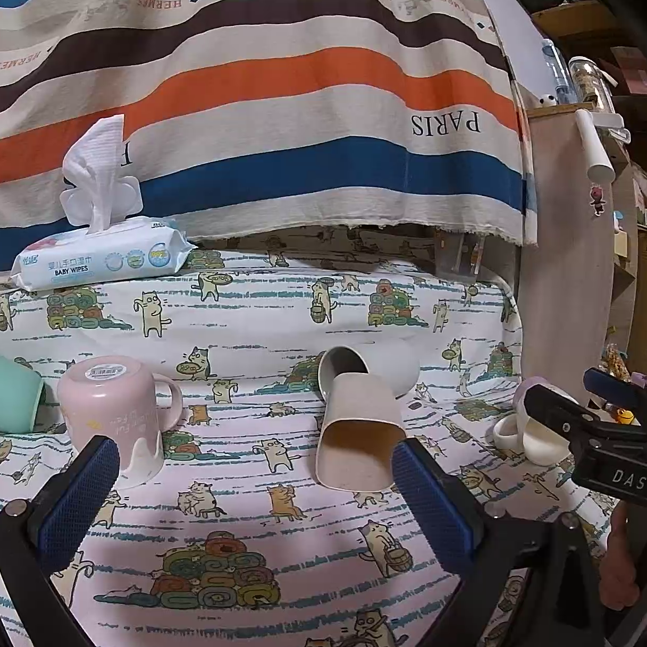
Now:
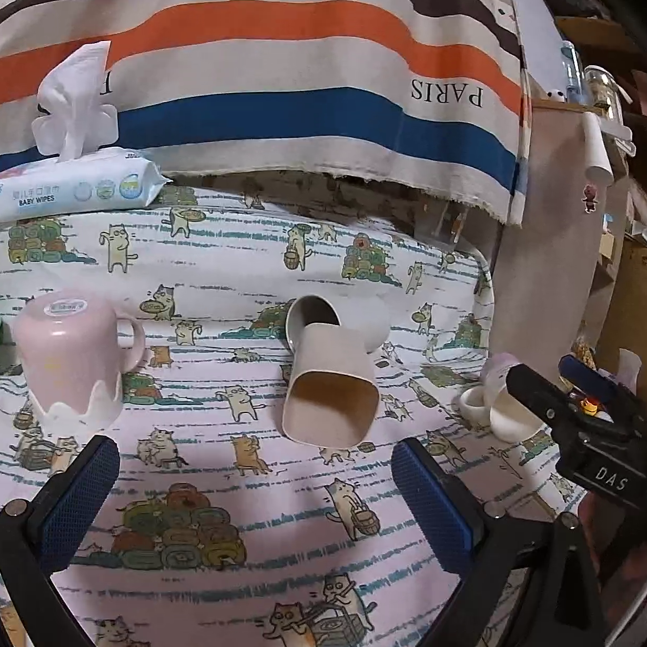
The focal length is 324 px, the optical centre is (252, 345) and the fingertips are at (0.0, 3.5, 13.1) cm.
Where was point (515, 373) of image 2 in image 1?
[531, 394]
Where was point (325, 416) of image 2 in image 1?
[356, 460]
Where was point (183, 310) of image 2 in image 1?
[218, 370]
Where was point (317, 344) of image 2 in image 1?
[345, 393]
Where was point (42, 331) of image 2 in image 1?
[83, 393]
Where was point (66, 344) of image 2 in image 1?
[106, 405]
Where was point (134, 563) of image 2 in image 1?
[172, 603]
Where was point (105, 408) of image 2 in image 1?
[147, 464]
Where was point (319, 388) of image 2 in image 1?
[349, 434]
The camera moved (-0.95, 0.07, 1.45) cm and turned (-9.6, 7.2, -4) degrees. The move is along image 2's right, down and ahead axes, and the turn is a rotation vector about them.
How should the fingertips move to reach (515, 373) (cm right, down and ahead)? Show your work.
In image 1: (531, 394)
Lens distortion: too large to triangulate
Depth ≈ 13.4 cm
Right of the camera ≈ 14.4 cm
Down from the camera ≈ 1.5 cm
From the fingertips = (right, down, depth) - fingertips = (14.4, 1.5, 13.4) - (0.0, 3.5, 13.1) = (14.4, -2.0, 0.3) cm
Between the fingers? no
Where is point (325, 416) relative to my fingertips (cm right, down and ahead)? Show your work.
In image 1: (356, 460)
Lens distortion: too large to triangulate
Depth ≈ 27.8 cm
Right of the camera ≈ 6.4 cm
Down from the camera ≈ 6.3 cm
From the fingertips = (right, down, depth) - fingertips = (6.4, 6.3, 27.8) - (0.0, 3.5, 13.1) = (6.4, 2.8, 14.7) cm
Between the fingers? no
